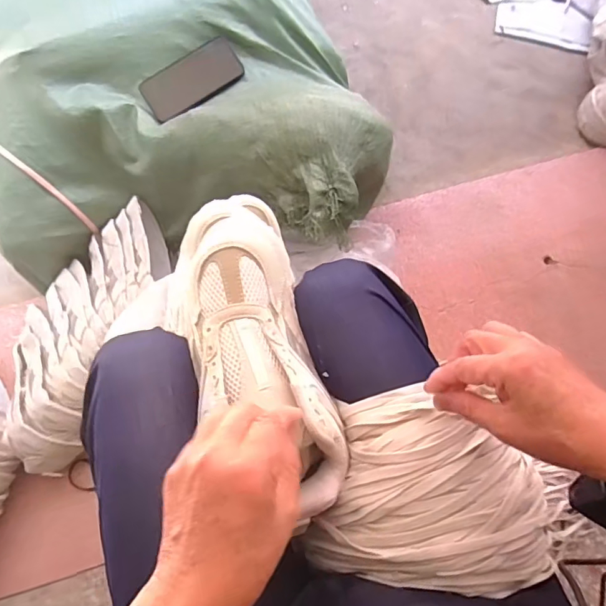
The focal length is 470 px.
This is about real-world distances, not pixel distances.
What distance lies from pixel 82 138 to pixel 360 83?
2.150ft

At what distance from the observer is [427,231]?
980 mm

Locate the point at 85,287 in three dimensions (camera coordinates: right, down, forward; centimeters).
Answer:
(-36.5, -2.6, 79.3)

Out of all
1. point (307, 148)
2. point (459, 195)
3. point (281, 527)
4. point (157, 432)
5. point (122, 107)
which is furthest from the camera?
point (459, 195)

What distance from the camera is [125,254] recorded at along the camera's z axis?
0.795m

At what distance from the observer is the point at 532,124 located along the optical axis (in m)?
1.126

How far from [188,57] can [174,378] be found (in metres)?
0.622

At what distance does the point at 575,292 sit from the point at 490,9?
0.826 metres

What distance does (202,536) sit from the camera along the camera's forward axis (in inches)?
9.24

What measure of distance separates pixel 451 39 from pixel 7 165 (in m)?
1.088

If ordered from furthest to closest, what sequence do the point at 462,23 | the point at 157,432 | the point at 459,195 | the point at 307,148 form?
the point at 462,23
the point at 459,195
the point at 307,148
the point at 157,432

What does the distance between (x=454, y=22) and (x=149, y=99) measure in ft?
2.949

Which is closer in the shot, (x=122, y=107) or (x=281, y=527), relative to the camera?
(x=281, y=527)

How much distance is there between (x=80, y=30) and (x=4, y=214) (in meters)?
0.313

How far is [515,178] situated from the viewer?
106.3cm

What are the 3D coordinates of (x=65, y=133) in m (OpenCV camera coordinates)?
(-0.377, -0.269, 0.752)

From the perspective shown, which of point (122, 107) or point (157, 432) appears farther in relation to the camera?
point (122, 107)

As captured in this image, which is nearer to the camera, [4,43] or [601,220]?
[4,43]

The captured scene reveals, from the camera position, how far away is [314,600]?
0.361 meters

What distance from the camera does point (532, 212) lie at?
1016 millimetres

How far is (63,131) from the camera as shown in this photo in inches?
29.54

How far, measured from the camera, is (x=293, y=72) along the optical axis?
2.683 feet

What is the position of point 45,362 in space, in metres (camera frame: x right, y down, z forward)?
(-0.409, 0.095, 0.751)
